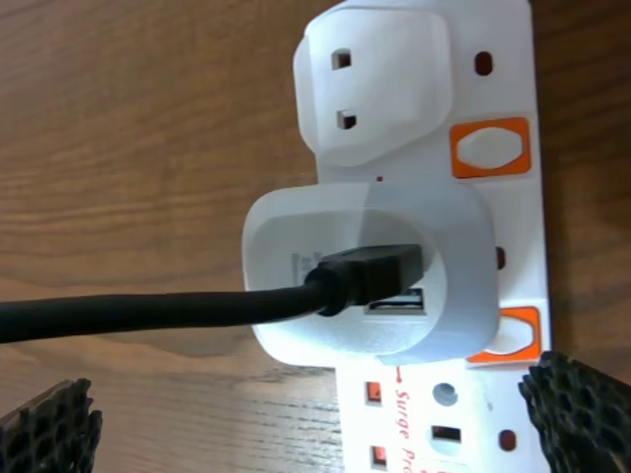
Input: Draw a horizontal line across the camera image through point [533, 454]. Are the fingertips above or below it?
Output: above
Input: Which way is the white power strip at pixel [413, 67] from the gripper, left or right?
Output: right
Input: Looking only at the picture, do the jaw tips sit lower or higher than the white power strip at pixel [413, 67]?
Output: lower
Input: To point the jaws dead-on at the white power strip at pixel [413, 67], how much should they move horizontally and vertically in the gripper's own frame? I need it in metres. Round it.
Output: 0.03 right, 0.06 up
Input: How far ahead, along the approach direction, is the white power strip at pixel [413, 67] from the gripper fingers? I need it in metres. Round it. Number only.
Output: 0.06
